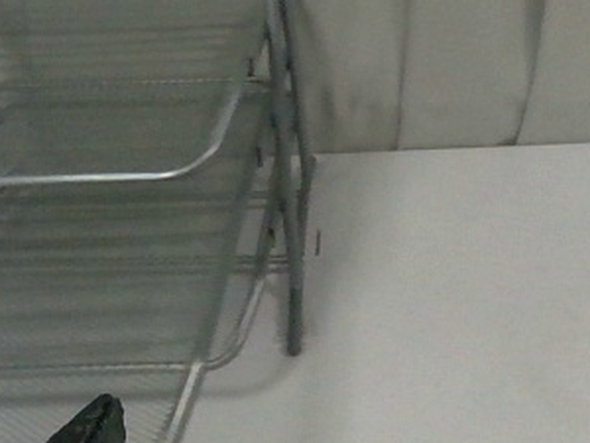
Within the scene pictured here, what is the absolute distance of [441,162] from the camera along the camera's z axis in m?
0.728

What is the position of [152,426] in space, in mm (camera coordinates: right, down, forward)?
(-62, 90, 350)

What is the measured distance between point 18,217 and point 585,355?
18.59 inches

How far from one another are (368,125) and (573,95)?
0.192m

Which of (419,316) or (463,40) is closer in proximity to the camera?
(419,316)

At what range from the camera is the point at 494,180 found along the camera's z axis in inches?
27.19

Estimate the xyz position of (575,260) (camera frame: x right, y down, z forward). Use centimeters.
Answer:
(21.2, 3.0, 57.9)

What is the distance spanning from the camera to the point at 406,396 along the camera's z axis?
1.554ft

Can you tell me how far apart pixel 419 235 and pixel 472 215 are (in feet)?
0.173

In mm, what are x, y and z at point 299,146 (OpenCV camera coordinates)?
(5, -65, 680)

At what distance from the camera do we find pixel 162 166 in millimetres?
391

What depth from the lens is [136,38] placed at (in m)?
0.673

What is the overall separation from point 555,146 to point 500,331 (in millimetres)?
288

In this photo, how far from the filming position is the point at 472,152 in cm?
73.8

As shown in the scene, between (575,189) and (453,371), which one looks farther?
(575,189)

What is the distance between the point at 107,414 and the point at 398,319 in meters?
0.456

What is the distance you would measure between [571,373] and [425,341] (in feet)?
0.311

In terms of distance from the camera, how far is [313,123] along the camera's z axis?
2.431ft

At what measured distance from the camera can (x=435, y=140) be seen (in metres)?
0.745

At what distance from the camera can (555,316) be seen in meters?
0.527
